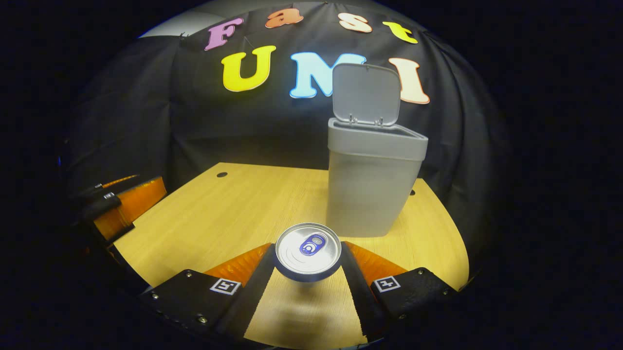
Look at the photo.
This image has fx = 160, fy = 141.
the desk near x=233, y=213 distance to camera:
418 mm
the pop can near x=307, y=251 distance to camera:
125 mm
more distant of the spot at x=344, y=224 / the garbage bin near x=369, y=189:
the spot at x=344, y=224
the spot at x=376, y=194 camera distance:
288 mm
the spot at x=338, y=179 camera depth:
294 mm
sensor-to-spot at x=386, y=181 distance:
269 mm
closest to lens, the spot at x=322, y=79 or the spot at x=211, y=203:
the spot at x=211, y=203
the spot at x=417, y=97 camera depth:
475 mm
